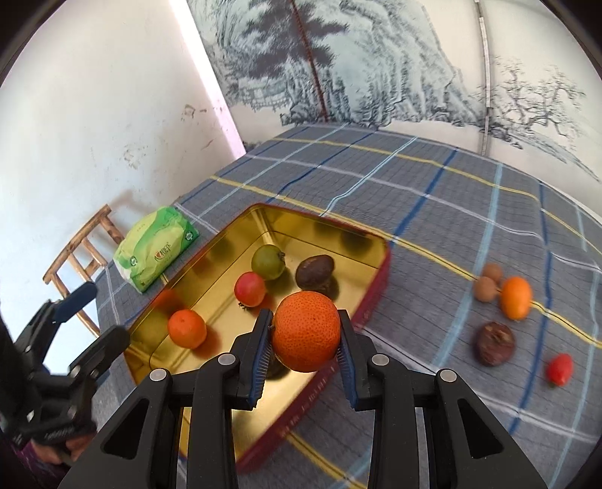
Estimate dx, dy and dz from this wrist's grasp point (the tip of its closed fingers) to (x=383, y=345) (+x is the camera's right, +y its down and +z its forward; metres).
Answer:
(0.068, 0.041, 0.049)

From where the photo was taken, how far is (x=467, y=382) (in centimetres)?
13.2

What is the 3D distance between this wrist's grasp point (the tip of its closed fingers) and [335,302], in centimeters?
9.5

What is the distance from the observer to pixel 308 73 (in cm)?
55.9

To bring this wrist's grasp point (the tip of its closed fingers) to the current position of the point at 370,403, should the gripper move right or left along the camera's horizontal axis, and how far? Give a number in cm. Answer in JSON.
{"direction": "right", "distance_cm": 2.1}

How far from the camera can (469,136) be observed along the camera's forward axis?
42.8cm

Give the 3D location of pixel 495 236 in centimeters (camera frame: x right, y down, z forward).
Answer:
(24.5, -2.4, 21.7)

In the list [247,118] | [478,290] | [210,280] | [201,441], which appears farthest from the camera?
[247,118]

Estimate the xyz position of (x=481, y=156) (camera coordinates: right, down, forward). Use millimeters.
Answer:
(381, -209, 348)

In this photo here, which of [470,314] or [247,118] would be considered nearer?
[470,314]

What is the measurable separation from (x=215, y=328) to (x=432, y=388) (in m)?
0.218

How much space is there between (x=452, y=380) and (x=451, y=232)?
23.4cm

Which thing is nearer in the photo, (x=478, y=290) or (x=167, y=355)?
(x=478, y=290)

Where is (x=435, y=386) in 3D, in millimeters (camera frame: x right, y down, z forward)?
(46, 46, 61)

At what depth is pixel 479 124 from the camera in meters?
0.385

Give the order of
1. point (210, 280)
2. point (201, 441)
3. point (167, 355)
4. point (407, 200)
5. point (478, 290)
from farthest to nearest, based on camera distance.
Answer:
1. point (407, 200)
2. point (210, 280)
3. point (167, 355)
4. point (478, 290)
5. point (201, 441)

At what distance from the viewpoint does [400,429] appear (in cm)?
4.4

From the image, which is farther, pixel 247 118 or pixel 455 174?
pixel 247 118

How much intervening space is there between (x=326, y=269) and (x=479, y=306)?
158mm

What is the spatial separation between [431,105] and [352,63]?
24.4 centimetres

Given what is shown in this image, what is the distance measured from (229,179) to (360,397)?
1.623ft

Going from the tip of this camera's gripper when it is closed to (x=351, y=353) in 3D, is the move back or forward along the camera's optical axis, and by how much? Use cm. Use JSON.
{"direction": "back", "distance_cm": 4.7}

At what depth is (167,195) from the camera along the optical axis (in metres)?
0.906

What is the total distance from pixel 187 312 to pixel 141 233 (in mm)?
176

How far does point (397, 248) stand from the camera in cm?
24.5

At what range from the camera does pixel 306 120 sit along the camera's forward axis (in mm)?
720

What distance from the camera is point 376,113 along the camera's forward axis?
55.9 cm
